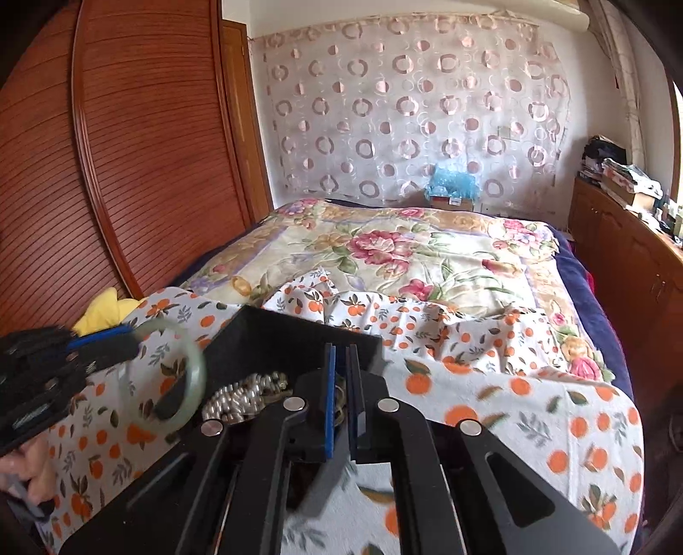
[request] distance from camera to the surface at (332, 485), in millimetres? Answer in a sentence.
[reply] Measured from the camera, the surface at (332, 485) is 131 mm away.
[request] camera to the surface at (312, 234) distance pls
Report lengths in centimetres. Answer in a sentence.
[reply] Relative to the camera, the surface at (312, 234) sits at a depth of 113.5 cm.
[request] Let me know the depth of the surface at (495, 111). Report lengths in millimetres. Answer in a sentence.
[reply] From the viewpoint of this photo, the surface at (495, 111) is 1214 mm away.
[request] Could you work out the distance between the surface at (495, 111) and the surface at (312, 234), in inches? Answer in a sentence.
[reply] The distance of the surface at (495, 111) from the surface at (312, 234) is about 58.1 in.
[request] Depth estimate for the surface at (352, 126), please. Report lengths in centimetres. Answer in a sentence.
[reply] The distance from the camera to the surface at (352, 126) is 164.0 cm.
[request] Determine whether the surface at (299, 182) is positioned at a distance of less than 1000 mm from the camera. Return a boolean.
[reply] false
